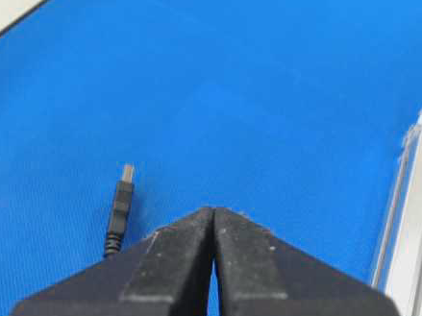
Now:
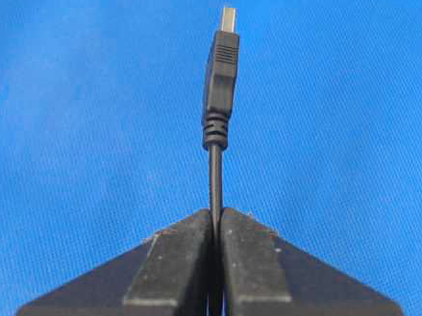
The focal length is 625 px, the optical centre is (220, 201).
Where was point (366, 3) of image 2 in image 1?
[282, 153]
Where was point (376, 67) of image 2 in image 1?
[287, 200]
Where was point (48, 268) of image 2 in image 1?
out of view
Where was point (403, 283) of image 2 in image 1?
out of view
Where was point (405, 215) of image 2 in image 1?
out of view
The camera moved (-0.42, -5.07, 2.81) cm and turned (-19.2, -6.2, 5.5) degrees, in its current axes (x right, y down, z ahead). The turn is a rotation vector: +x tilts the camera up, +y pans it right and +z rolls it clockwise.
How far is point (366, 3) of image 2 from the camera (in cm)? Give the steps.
In image 1: (282, 153)
Lens distortion: small
With the camera's turn undone = (282, 153) rotated by (19.2, 6.2, -5.5) degrees = (344, -85)
Disparity in y = -85 − 3 = -88 px
Pixels from centre = -85 − 201 = -286 px
Depth = (focal length × move down − pixels from centre × move ahead) / disparity = (625 × (-5.07) − (-286) × 2.81) / (-88) = (-3168.75 − (-803.66)) / (-88) = -2365.09 / (-88) = 26.9 cm
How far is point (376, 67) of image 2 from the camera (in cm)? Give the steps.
In image 1: (287, 200)
Lens distortion: small
With the camera's turn undone = (287, 200) rotated by (19.2, 6.2, -5.5) degrees = (352, -30)
Disparity in y = -30 − 67 = -97 px
Pixels from centre = -30 − 201 = -231 px
Depth = (focal length × move down − pixels from centre × move ahead) / disparity = (625 × (-5.07) − (-231) × 2.81) / (-97) = (-3168.75 − (-649.11)) / (-97) = -2519.64 / (-97) = 26.0 cm
